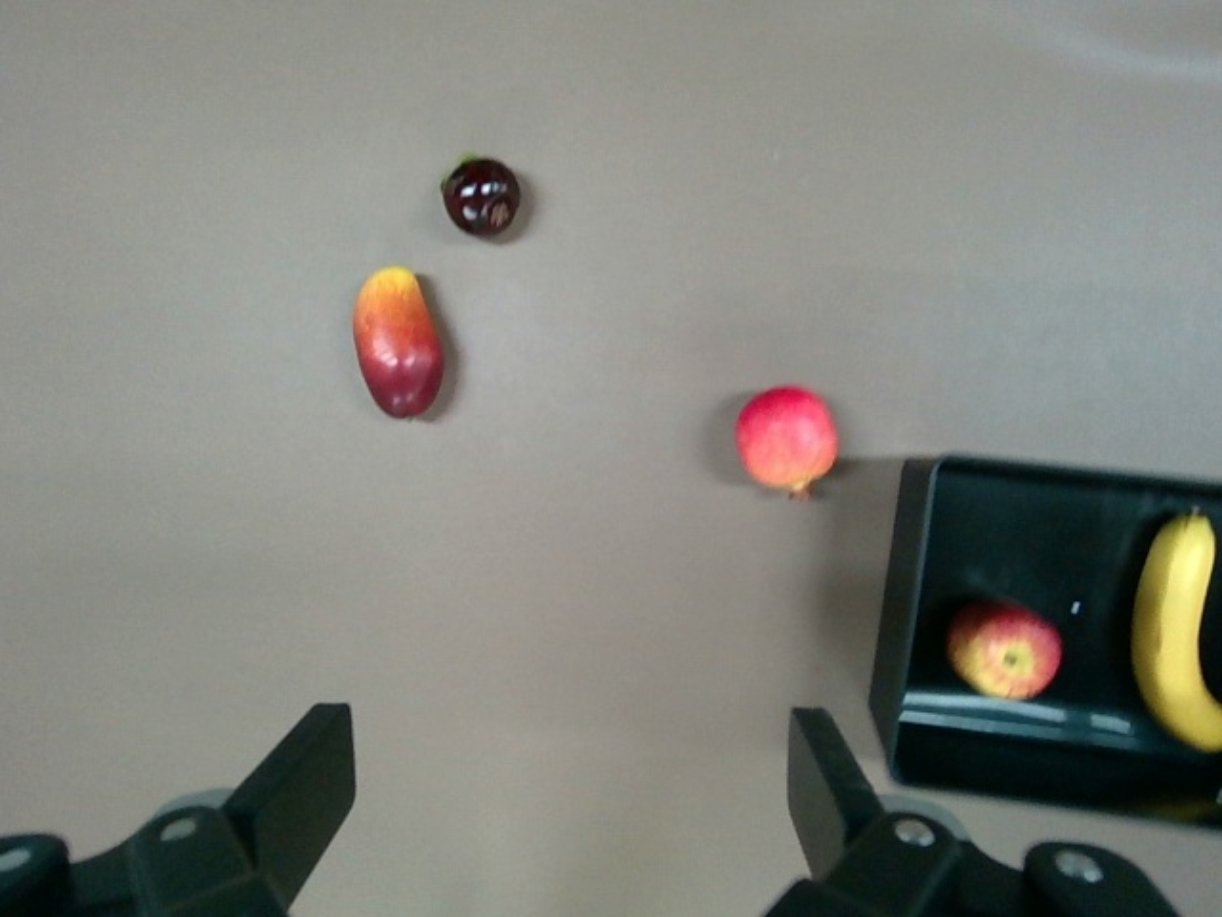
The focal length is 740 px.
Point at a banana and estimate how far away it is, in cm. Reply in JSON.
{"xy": [1169, 606], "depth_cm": 55.0}
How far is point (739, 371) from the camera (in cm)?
60.8
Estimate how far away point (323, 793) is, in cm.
13.6
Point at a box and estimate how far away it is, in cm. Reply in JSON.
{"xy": [1054, 539], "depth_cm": 59.5}
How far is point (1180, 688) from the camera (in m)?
0.554
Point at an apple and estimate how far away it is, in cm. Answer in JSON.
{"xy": [1003, 648], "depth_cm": 53.7}
